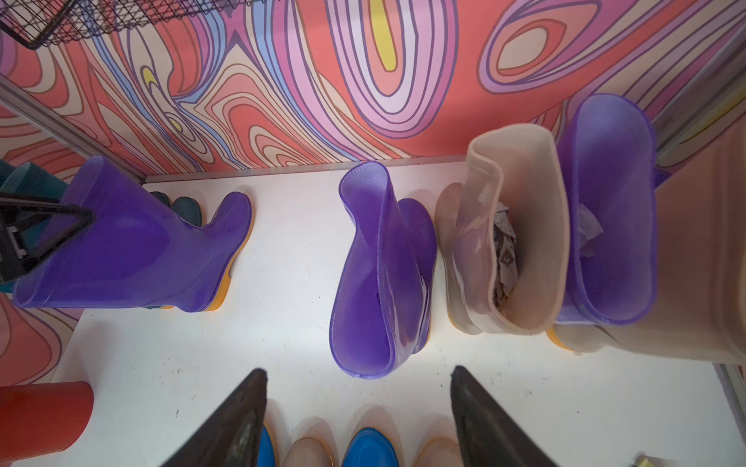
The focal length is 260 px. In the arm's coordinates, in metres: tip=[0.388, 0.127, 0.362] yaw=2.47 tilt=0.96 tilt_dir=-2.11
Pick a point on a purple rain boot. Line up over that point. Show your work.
Purple rain boot: at (379, 328)
Going straight down, the gripper lands at: (405, 382)
Offset right in the image ≈ -0.004 m
Offset up in the image ≈ 0.030 m
Image right, in the arm's axes = (cos(yaw), sin(yaw)) = (cos(2.47), sin(2.47)) = (-0.783, 0.622)
Image up, in the arm's axes = (-sin(yaw), cos(yaw)) = (-0.622, -0.783)
Move = offset right × image right + offset up × image up = -0.004 × (-0.783, 0.622) + 0.030 × (-0.622, -0.783) = (-0.016, -0.026) m
Target = tip + move = (0.388, 0.127) + (-0.016, -0.026) = (0.372, 0.101) m
Distance to move = √((-0.016)² + (-0.026)²) = 0.031 m
Lined up to begin with (within 0.02 m)? 0.031 ≥ 0.02, so no
